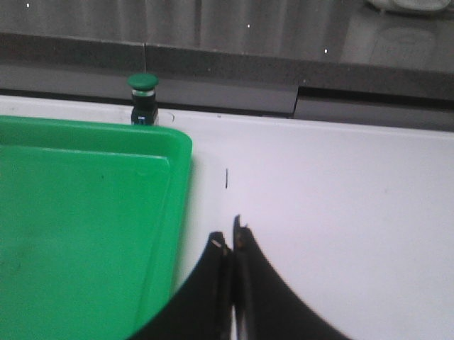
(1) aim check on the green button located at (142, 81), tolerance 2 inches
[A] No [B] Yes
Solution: A
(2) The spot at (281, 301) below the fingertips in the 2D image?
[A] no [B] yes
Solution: B
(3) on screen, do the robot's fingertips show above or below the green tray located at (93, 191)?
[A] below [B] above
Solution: A
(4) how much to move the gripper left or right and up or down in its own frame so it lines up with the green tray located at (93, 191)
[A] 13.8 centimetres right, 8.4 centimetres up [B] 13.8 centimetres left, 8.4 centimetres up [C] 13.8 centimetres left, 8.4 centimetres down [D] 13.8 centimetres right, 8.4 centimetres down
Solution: C
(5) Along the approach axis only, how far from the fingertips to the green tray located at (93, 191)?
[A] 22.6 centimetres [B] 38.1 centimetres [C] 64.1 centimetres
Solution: A
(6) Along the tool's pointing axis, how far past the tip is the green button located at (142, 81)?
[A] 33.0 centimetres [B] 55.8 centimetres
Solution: A
